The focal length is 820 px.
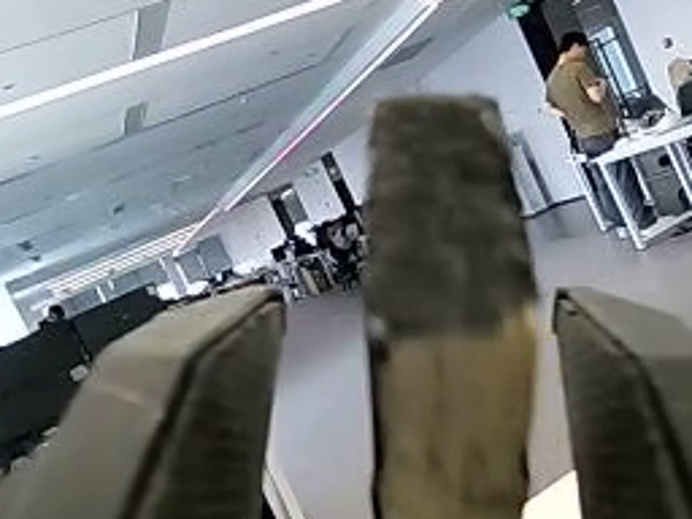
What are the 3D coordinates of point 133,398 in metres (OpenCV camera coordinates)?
(-0.018, 0.012, 0.073)

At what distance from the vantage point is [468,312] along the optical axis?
7.6 cm

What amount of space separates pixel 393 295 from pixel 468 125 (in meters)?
0.029

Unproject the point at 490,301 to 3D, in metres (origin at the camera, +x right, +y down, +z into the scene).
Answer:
(0.014, 0.004, 0.078)

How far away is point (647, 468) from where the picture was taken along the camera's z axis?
69 mm

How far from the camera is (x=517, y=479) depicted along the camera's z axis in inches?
3.30

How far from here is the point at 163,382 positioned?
0.246 ft

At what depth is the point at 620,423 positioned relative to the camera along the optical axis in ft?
0.257

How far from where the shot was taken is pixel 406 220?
0.287ft

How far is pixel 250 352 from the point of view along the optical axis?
9.2cm

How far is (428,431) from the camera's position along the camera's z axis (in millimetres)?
80

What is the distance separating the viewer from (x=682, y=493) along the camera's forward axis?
63mm

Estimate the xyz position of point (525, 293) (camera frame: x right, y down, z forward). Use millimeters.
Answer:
(18, 3, 79)
